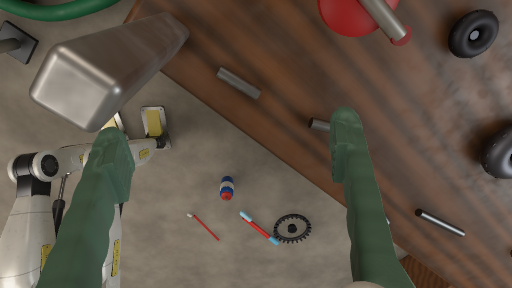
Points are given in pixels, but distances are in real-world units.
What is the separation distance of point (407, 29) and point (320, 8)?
0.096 metres

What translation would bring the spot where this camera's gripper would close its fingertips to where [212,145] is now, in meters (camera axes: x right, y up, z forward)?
(-0.201, -0.011, 1.198)

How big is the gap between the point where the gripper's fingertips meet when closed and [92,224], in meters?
0.091

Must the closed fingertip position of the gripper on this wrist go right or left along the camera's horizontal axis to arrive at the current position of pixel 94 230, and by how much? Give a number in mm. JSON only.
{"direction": "left", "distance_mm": 46}

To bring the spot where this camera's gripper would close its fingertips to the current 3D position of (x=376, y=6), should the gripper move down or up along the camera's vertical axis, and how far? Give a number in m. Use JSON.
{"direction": "up", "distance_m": 0.137}

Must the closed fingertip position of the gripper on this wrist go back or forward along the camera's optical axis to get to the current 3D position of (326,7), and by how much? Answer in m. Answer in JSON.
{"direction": "forward", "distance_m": 0.116}

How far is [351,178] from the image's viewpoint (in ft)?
0.386

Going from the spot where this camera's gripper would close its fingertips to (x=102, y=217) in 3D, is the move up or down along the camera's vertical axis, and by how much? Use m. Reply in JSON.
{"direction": "down", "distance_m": 0.035}

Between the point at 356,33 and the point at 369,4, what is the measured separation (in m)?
0.033

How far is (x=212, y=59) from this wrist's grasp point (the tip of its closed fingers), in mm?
277

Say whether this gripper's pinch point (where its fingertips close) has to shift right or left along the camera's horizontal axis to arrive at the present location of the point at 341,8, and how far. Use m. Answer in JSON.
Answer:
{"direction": "right", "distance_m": 0.106}

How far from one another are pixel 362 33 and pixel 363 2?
3.6 cm

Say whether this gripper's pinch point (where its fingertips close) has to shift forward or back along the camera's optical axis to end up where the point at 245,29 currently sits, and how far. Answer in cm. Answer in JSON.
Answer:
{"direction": "forward", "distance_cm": 22.3}

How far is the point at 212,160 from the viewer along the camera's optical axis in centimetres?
141.7

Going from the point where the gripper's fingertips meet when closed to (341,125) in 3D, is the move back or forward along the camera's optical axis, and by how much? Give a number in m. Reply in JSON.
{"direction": "back", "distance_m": 0.023}

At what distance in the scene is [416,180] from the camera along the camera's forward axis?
1.820 feet

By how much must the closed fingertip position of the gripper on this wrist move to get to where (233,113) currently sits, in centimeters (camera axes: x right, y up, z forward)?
(-2.2, 4.8, 28.6)

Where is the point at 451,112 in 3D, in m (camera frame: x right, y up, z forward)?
(0.345, 0.056, 0.484)

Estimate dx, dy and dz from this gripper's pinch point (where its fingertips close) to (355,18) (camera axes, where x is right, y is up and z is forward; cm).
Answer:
(12.3, 13.1, 11.8)

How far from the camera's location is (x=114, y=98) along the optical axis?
0.168 metres
